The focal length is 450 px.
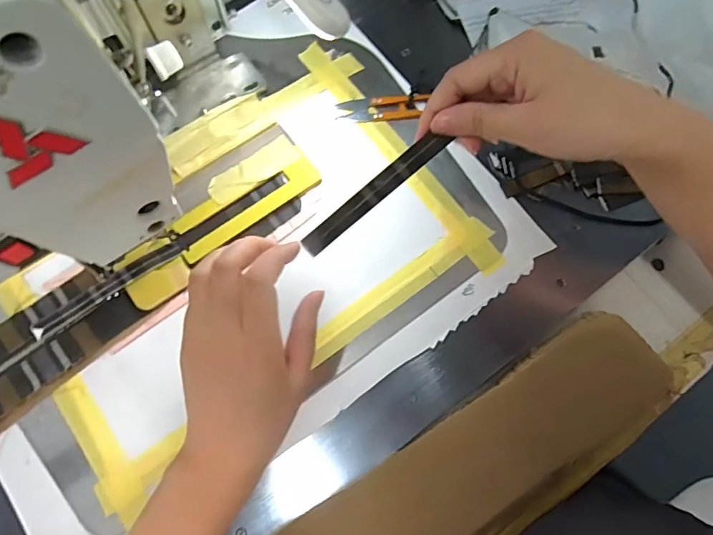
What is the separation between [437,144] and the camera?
299 millimetres

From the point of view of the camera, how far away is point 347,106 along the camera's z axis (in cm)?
43.8

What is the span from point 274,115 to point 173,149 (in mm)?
98

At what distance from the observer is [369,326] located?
38.2 centimetres

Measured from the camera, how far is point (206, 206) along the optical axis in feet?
1.32

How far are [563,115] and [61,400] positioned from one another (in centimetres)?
40.6

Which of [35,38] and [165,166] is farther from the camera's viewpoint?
[165,166]

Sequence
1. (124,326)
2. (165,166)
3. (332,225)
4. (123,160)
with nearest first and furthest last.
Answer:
(123,160)
(165,166)
(332,225)
(124,326)

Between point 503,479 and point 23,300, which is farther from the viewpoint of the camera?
point 23,300

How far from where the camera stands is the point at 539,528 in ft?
1.00

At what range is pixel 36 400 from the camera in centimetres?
35.1

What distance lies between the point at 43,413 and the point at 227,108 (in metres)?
0.29

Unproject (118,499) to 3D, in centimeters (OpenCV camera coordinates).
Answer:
(-17.6, 17.2, 33.5)

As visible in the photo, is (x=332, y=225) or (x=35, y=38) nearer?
(x=35, y=38)

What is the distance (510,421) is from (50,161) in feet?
1.09

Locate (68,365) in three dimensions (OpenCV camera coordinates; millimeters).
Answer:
(-229, 78, 360)

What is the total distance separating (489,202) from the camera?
40.8 cm

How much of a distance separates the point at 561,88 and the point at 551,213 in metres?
0.17

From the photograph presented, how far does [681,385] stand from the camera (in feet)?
1.24

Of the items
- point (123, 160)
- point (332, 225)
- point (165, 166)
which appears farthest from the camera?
point (332, 225)

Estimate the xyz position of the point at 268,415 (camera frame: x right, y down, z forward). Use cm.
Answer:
(-5.3, 8.9, 27.3)

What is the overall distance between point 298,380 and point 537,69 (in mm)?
230

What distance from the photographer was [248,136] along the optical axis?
16.60 inches
